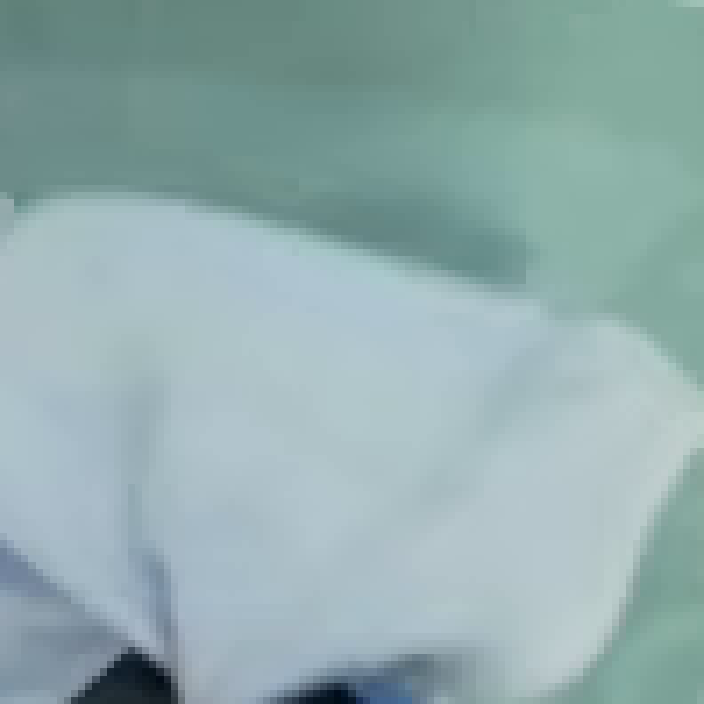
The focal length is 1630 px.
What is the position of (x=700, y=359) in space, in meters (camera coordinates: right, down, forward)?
(0.090, 0.002, 0.433)

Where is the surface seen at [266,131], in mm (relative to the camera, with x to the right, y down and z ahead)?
(-23, -60, 444)

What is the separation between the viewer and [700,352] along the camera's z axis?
0.432 metres

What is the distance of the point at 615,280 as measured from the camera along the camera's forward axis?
434 millimetres

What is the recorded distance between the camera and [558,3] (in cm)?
42.6

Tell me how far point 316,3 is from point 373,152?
4.3 centimetres

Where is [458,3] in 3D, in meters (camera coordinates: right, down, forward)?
(0.028, -0.091, 0.431)

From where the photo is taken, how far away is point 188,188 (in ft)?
1.474

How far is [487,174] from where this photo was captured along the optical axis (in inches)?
17.15

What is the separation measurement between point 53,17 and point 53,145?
3.5cm

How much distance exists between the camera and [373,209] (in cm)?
44.2

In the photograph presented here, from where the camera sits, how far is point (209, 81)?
0.444m

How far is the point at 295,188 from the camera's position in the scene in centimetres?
44.5

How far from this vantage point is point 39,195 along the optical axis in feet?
1.497
